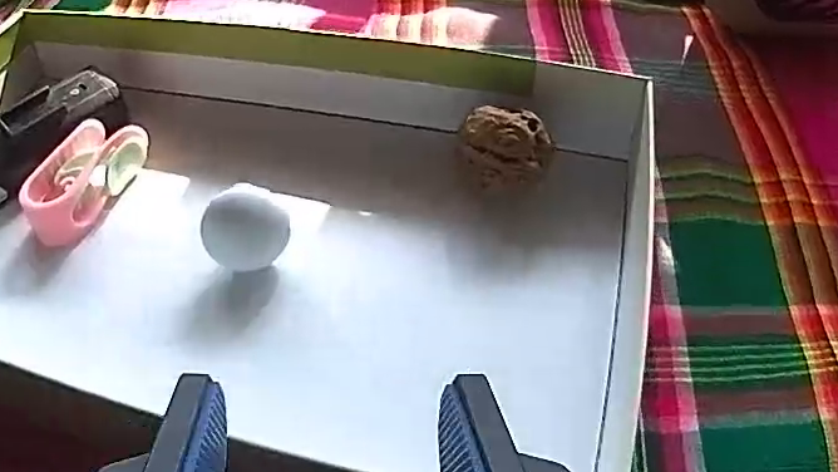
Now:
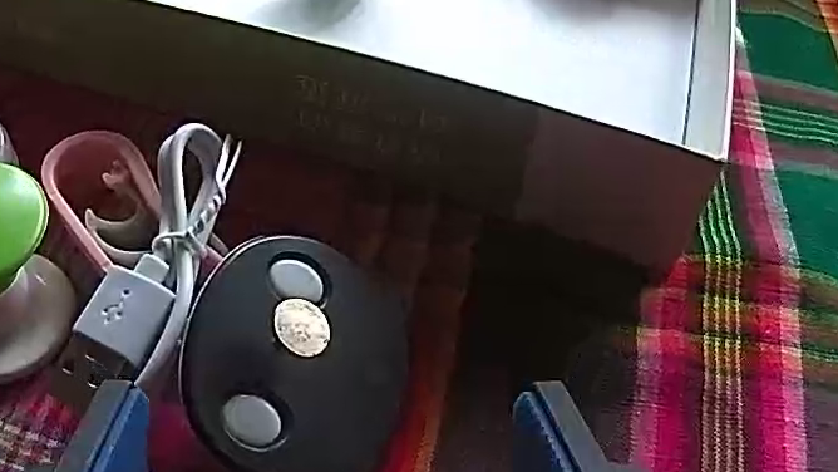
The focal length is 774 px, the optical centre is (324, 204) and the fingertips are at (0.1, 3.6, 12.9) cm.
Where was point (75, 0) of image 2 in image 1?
out of view
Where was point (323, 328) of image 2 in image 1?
out of view
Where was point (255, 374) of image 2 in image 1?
out of view
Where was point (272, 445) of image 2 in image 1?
out of view
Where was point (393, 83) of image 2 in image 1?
[299, 466]
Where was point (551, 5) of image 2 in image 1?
[468, 264]
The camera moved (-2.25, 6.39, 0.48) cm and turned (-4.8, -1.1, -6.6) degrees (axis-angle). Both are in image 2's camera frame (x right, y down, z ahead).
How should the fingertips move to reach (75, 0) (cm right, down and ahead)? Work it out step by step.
Same point in image 1: out of view, so can't triangulate
Estimated depth ~ 17.4 cm
Right of the camera ~ -6.0 cm
Down from the camera ~ -4.9 cm
From the fingertips = (right, down, depth) - fingertips = (-6.0, -4.9, 17.4) - (0.1, 3.6, 12.9) = (-6.1, -8.5, 4.5) cm
If I closed now, would that point be between the fingertips? no
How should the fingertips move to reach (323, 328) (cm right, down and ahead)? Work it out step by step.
Same point in image 1: out of view, so can't triangulate
Estimated depth ~ 12.9 cm
Right of the camera = (x - centre x) * depth / focal length = (323 - 324) * 12.9 / 774 = 0.0 cm
Down from the camera = (y - centre y) * depth / focal length = (328 - 204) * 12.9 / 774 = 2.1 cm
From the fingertips = (right, down, depth) - fingertips = (0.0, 2.1, 12.9) - (0.1, 3.6, 12.9) = (-0.1, -1.5, 0.0) cm
If I closed now, would that point be between the fingertips? maybe
